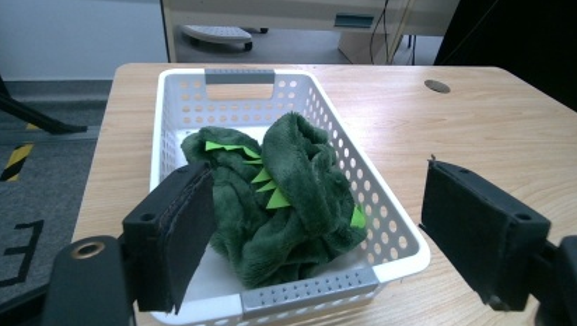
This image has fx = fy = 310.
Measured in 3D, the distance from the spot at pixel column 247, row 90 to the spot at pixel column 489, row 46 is 130.5 centimetres.
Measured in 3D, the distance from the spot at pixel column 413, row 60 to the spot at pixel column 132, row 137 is 209.5 centimetres.
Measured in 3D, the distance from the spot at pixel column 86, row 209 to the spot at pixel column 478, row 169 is 44.7 centimetres.
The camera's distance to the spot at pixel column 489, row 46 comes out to 129.4 centimetres.
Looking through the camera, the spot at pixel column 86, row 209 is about 26.9 centimetres away.
